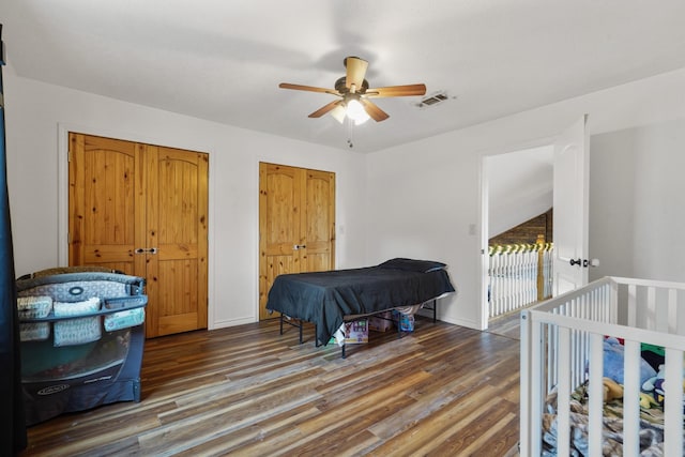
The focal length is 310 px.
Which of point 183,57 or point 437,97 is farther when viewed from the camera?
point 437,97

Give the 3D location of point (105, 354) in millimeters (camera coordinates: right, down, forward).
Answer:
(-1478, 787, 1954)

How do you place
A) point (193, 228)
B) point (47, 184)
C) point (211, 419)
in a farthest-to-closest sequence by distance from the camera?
point (193, 228) > point (47, 184) > point (211, 419)

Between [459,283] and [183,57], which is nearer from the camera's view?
[183,57]

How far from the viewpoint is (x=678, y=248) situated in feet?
7.61

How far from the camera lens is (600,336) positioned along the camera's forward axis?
42.0 inches

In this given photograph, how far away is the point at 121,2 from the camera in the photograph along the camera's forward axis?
1.68 metres

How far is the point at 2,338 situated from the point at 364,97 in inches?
95.9

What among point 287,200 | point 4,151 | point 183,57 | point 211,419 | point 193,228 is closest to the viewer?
point 4,151

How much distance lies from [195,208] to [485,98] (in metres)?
3.15

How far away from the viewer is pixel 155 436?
5.65ft

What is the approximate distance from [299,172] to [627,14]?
336 centimetres

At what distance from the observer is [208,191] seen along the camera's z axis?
354 cm

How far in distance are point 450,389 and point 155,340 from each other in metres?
2.82

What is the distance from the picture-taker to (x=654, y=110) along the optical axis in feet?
8.02

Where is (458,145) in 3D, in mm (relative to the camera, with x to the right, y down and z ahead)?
(1409, -1013, 3803)

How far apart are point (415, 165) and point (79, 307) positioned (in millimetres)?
3792

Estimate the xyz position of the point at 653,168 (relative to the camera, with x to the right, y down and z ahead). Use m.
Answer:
(2.42, -0.47, 2.44)

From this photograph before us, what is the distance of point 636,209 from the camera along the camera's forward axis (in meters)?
2.53

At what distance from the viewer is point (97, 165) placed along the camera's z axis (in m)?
2.92

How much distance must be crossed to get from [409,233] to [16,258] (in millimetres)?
3962

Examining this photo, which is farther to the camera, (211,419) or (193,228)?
(193,228)

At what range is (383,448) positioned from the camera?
164 centimetres
